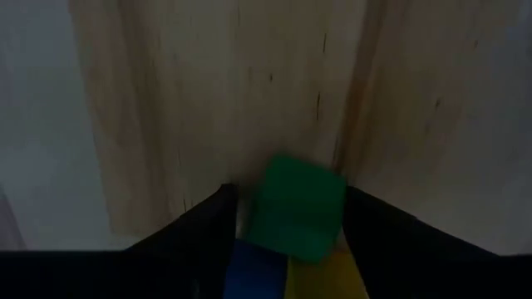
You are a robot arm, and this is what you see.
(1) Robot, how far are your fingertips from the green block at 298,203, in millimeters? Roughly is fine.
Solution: approx. 21 mm
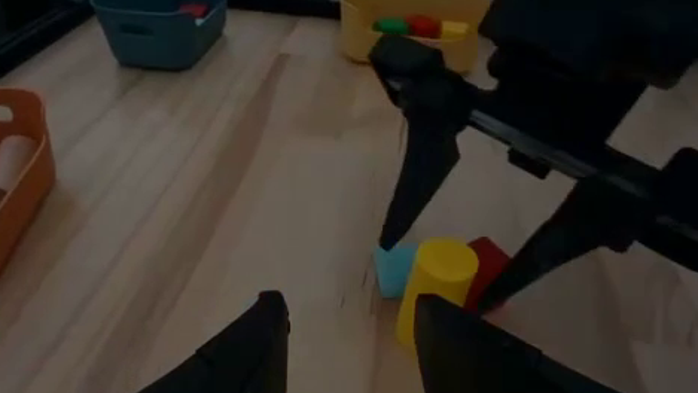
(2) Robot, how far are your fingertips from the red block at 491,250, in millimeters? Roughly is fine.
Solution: approx. 178 mm
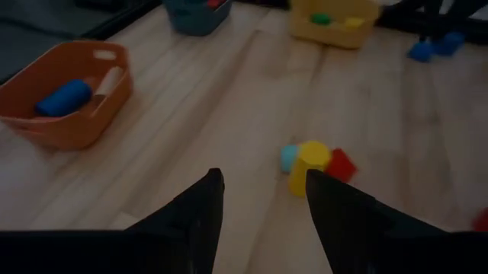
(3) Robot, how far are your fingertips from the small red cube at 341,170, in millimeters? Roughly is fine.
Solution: approx. 156 mm
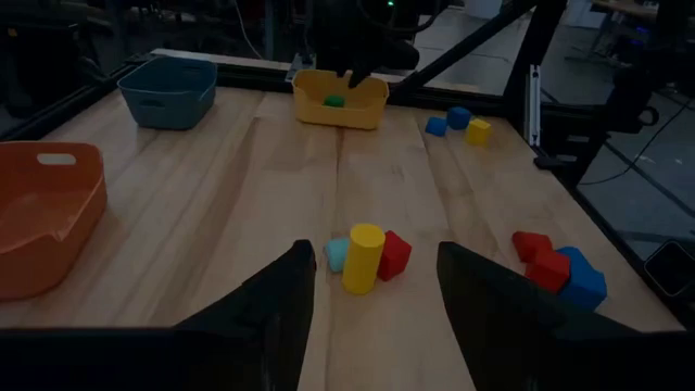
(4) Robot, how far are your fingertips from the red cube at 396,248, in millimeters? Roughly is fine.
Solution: approx. 214 mm
